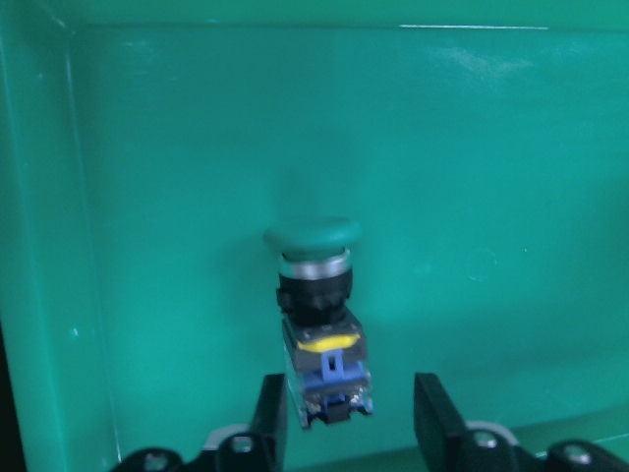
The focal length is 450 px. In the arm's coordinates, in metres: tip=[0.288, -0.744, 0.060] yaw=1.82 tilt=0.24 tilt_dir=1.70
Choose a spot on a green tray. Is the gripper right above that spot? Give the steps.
Green tray: pixel (169, 128)
Going straight down, the gripper lands at: (335, 379)
Gap right in the picture ≈ -0.060 m
Gap up in the picture ≈ 0.100 m
Picture right, in the arm's axes = (cos(yaw), sin(yaw)) = (cos(1.82), sin(1.82)) = (-0.247, 0.969)
Picture up, in the arm's axes = (-sin(yaw), cos(yaw)) = (-0.969, -0.247)
Move = gap right × picture right + gap up × picture up = -0.060 × (-0.247, 0.969) + 0.100 × (-0.969, -0.247) = (-0.082, -0.083) m
New position = tip + move = (0.288, -0.744) + (-0.082, -0.083) = (0.206, -0.827) m
Distance to move = √((-0.082)² + (-0.083)²) = 0.117 m
Lined up (within 0.02 m)? 0.117 ≥ 0.02, so no
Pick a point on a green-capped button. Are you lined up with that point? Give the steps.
Green-capped button: pixel (305, 238)
Going straight down, the gripper lands at: (335, 379)
Gap right in the picture ≈ -0.009 m
Gap up in the picture ≈ 0.055 m
Picture right, in the arm's axes = (cos(yaw), sin(yaw)) = (cos(1.82), sin(1.82)) = (-0.247, 0.969)
Picture up, in the arm's axes = (-sin(yaw), cos(yaw)) = (-0.969, -0.247)
Move = gap right × picture right + gap up × picture up = -0.009 × (-0.247, 0.969) + 0.055 × (-0.969, -0.247) = (-0.051, -0.022) m
New position = tip + move = (0.288, -0.744) + (-0.051, -0.022) = (0.237, -0.766) m
Distance to move = √((-0.051)² + (-0.022)²) = 0.056 m
Lined up (within 0.02 m)? 0.056 ≥ 0.02, so no
